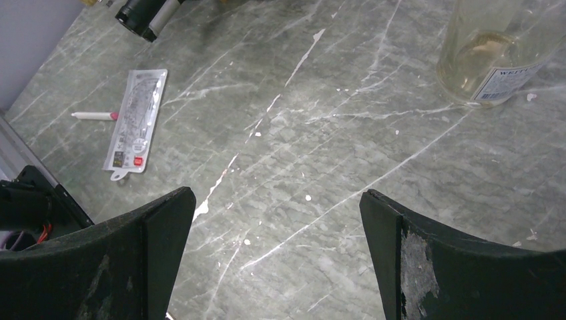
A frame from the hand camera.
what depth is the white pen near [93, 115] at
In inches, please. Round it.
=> 19
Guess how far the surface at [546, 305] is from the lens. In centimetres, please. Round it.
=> 5
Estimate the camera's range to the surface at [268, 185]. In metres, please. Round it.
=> 0.37
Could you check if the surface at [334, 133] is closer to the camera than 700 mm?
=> Yes
